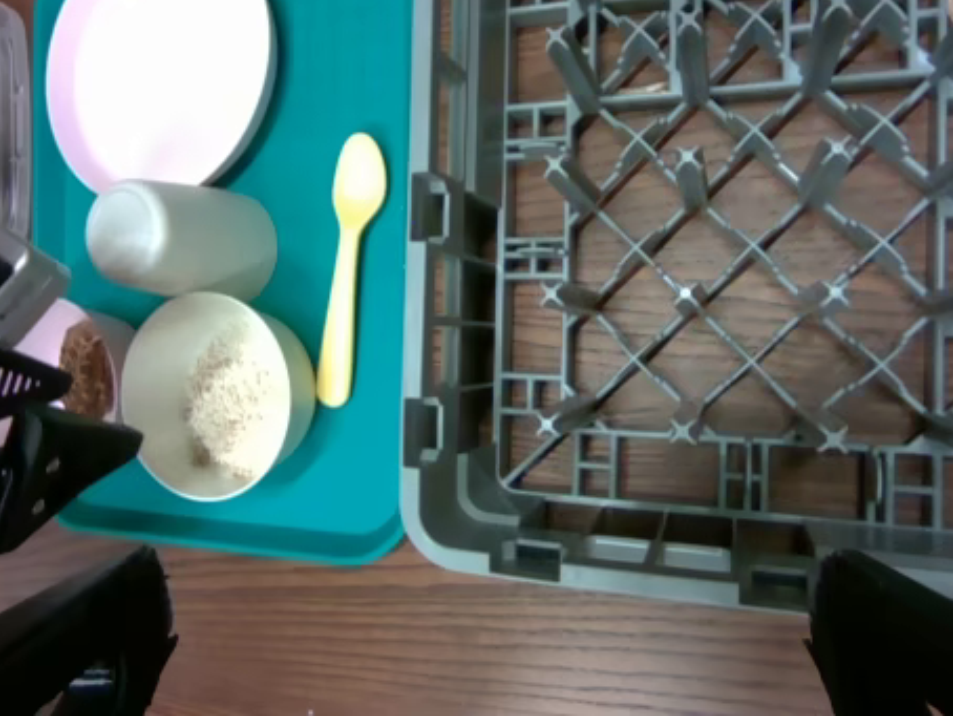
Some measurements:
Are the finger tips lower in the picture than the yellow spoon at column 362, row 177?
yes
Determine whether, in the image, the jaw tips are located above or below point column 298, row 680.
above
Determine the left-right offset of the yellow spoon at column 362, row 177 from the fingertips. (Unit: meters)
0.076 to the left
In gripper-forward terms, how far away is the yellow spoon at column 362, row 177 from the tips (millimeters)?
326
